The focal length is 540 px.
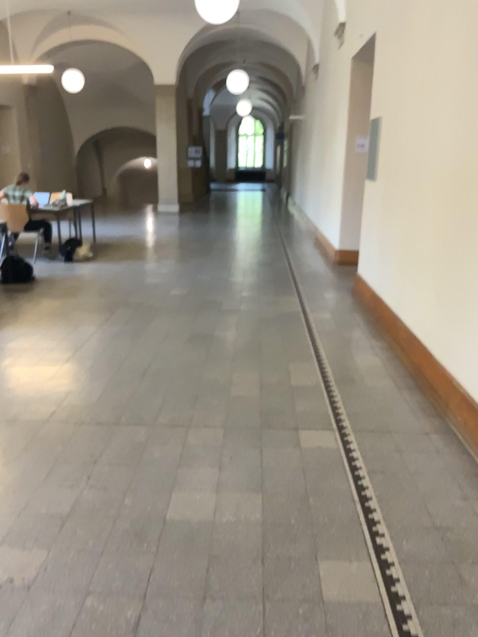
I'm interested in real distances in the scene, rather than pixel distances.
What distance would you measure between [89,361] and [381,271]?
2736mm

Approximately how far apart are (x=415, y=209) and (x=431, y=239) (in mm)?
466

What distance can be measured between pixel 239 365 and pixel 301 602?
2177 mm

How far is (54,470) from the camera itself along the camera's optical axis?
8.32 ft

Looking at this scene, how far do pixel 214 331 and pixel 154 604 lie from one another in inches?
118

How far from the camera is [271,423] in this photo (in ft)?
9.96

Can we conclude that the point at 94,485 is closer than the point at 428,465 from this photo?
Yes

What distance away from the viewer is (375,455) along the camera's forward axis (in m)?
2.70

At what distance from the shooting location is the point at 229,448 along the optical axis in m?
2.77

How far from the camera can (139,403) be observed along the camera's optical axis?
3252 mm

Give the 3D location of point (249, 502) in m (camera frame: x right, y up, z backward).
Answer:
(0.05, -0.83, -2.32)

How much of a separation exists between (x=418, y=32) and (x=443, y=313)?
2.21 m

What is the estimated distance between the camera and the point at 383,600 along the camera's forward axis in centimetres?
180

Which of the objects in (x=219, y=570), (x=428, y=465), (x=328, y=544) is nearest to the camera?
(x=219, y=570)

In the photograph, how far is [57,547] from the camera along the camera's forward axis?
6.66ft

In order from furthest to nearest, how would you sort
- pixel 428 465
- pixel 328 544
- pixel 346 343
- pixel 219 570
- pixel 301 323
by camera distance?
1. pixel 301 323
2. pixel 346 343
3. pixel 428 465
4. pixel 328 544
5. pixel 219 570

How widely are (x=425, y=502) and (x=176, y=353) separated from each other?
2.25 m

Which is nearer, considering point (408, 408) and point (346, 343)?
point (408, 408)

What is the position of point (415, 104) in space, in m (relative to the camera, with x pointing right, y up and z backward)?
(1.35, 1.57, -4.07)

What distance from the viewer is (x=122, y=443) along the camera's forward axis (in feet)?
9.16

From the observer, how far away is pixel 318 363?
155 inches

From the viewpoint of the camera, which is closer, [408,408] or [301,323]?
[408,408]

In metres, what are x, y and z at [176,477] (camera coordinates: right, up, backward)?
(-0.29, -0.78, -2.50)
